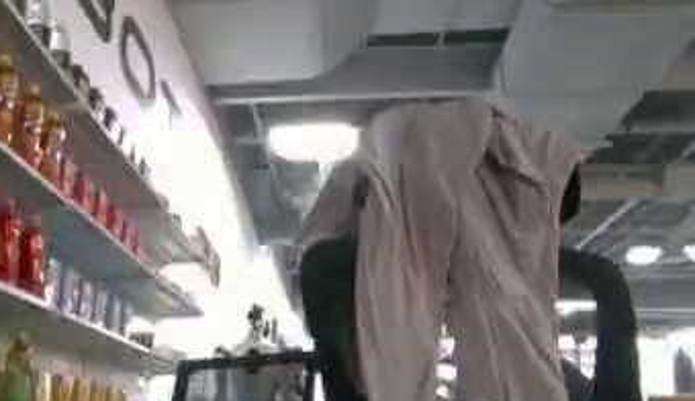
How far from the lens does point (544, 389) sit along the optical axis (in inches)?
26.39

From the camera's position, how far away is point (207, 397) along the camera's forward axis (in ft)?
4.638

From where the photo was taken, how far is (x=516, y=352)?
0.684 m

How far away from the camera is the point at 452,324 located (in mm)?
710

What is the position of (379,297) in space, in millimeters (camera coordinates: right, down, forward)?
(30, 99, 678)

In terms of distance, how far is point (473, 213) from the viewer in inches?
29.05

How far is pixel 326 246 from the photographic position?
2.383 ft

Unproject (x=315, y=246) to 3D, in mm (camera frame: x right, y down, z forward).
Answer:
(-37, 51, 736)

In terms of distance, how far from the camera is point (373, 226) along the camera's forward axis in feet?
2.338

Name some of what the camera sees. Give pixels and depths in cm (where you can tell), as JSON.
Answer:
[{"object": "chair", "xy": [608, 381]}, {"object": "pale garment", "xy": [454, 279], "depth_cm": 72.5}]

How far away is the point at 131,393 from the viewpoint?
1.800 meters
